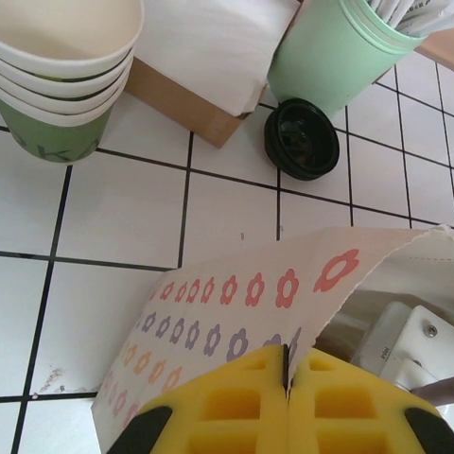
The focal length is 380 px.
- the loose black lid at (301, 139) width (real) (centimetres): 8.9
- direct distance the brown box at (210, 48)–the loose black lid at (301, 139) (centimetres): 13.3
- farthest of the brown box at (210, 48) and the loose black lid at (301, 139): loose black lid
